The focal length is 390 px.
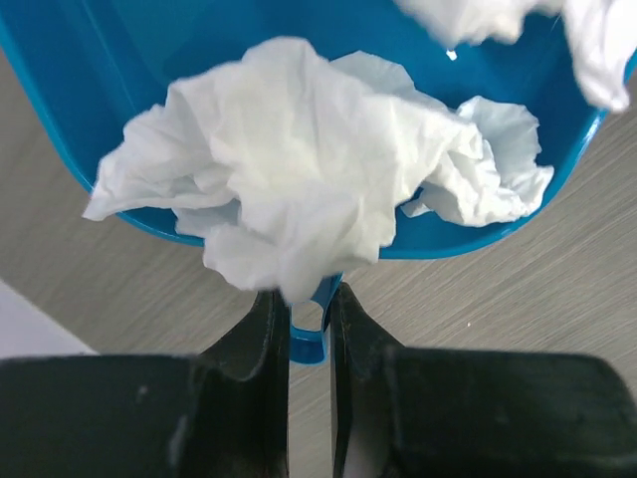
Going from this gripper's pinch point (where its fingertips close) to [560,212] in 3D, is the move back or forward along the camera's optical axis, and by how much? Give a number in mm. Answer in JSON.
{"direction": "forward", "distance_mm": 105}

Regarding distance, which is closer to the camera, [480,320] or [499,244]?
[499,244]

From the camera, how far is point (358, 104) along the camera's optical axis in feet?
0.235

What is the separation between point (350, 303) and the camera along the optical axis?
0.115 metres

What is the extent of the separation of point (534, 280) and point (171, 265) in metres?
0.270

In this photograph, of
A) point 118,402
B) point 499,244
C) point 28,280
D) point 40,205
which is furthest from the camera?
point 28,280

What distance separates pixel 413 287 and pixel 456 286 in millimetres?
31

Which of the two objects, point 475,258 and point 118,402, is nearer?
point 118,402

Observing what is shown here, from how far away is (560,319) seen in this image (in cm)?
28.7

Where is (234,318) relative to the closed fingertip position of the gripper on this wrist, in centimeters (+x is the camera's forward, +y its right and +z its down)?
(16.8, -6.6, 4.4)

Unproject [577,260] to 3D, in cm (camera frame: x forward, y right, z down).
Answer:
(26.6, 17.8, 1.3)

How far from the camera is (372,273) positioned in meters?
0.287

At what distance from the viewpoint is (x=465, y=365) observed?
0.034m

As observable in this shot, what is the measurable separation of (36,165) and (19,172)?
16 mm

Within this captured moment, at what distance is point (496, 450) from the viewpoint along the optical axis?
0.030 meters

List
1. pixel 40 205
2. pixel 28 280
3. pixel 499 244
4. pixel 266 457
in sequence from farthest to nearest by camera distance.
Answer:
pixel 28 280
pixel 40 205
pixel 499 244
pixel 266 457

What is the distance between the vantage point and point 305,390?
34.2cm

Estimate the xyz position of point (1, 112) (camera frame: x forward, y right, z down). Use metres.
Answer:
(0.265, -0.218, -0.089)

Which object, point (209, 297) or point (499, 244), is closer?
point (499, 244)

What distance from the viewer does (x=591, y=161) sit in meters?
0.239

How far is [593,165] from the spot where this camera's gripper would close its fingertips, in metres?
0.206

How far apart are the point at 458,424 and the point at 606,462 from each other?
0.011 meters

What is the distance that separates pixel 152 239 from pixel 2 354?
0.204 m

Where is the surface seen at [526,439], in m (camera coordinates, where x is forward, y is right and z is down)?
(0.030, 0.016, 0.015)

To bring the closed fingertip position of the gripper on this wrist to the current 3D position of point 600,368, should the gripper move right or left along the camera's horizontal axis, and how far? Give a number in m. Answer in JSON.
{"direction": "right", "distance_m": 0.028}

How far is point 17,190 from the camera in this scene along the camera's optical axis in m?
0.289

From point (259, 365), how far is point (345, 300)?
0.051 metres
